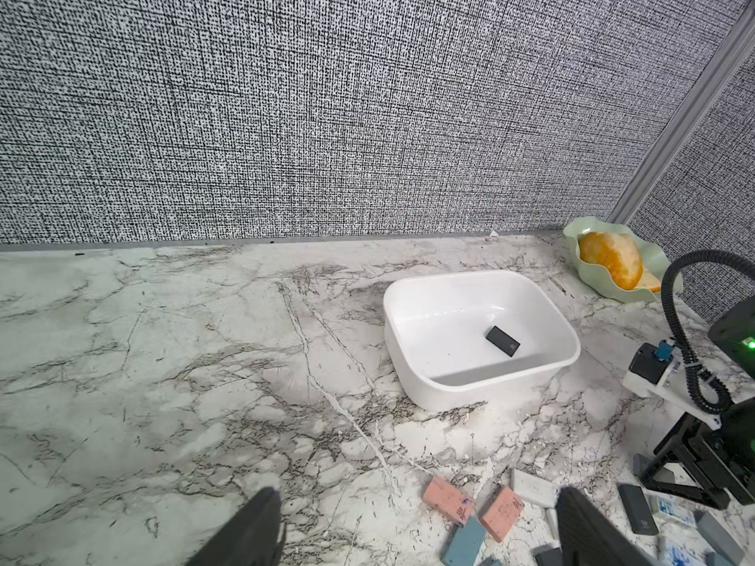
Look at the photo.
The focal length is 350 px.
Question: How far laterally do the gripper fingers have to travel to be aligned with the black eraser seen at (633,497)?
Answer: Right: 23.8 cm.

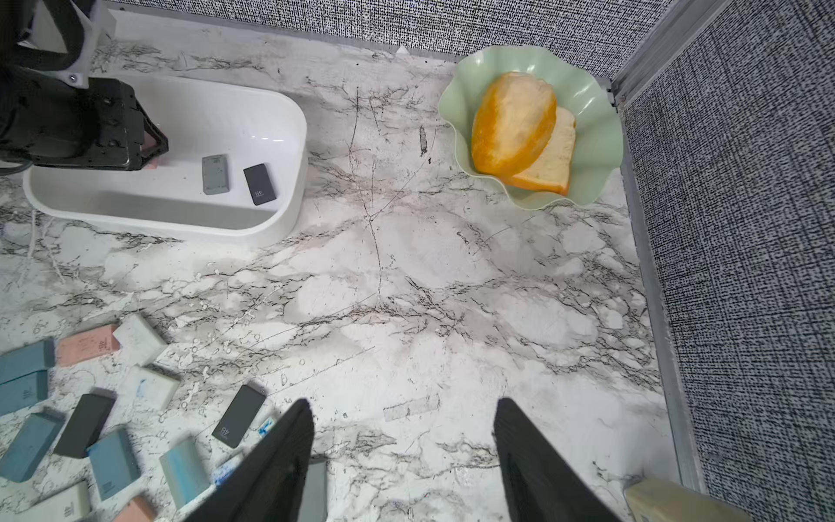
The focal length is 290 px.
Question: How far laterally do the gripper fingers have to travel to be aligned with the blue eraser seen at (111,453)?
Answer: Left: 26.0 cm.

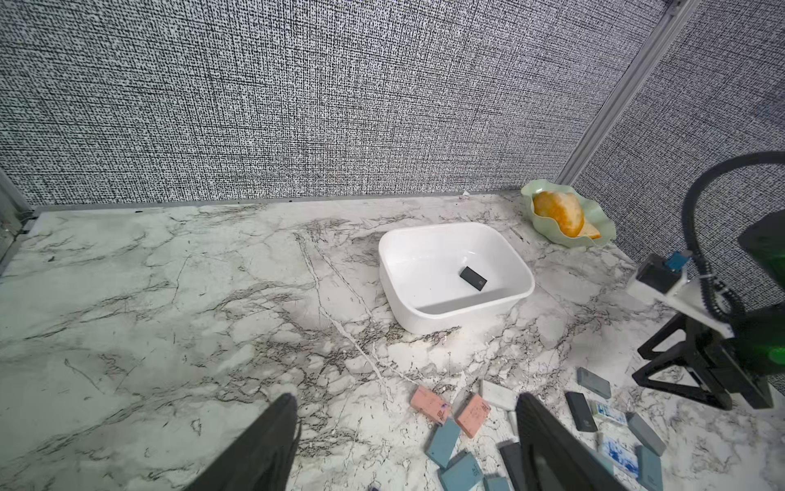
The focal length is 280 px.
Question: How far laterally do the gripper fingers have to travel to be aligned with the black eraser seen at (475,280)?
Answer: Right: 13.0 cm.

